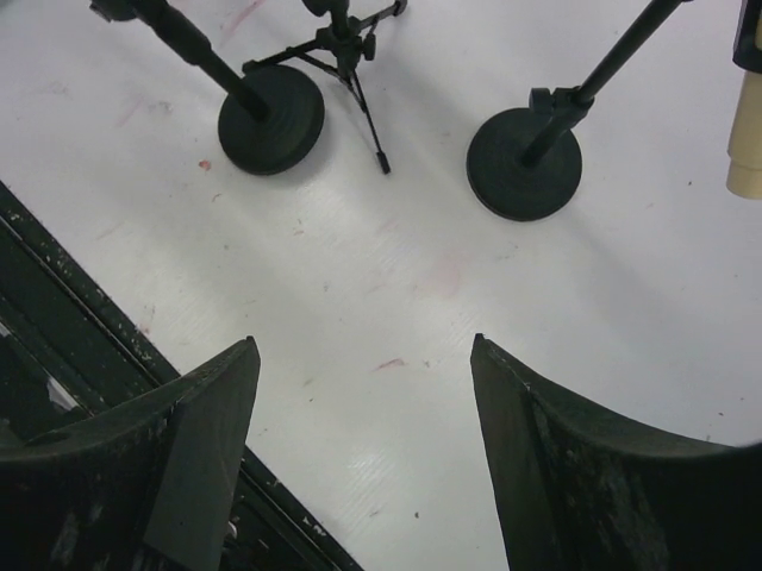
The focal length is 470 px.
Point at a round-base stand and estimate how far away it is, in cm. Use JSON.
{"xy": [519, 193], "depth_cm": 46.1}
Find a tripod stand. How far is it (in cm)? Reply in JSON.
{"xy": [348, 54], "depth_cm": 39.5}
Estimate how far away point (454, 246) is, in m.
0.471
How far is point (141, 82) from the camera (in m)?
0.473
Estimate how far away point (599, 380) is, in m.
0.466
